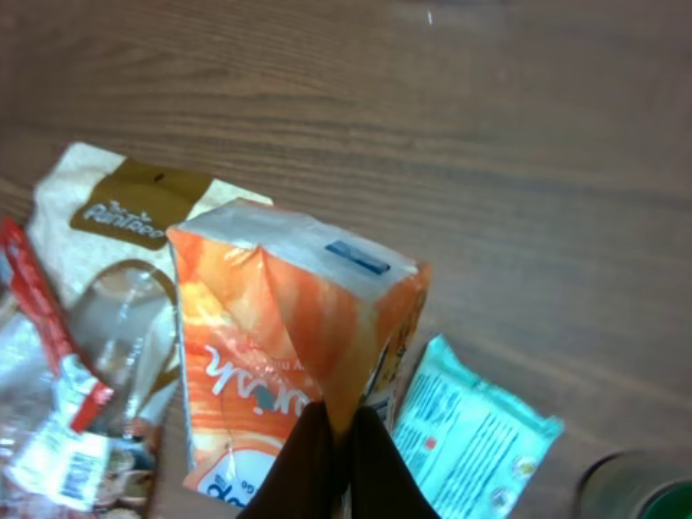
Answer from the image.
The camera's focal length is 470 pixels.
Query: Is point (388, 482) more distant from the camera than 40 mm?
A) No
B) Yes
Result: B
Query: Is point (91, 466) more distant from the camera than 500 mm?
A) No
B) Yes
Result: A
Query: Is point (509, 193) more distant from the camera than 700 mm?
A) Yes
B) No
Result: B
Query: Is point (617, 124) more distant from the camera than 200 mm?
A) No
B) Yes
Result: B
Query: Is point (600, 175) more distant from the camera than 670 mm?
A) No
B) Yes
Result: A
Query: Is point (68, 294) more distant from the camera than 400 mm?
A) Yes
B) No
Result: B
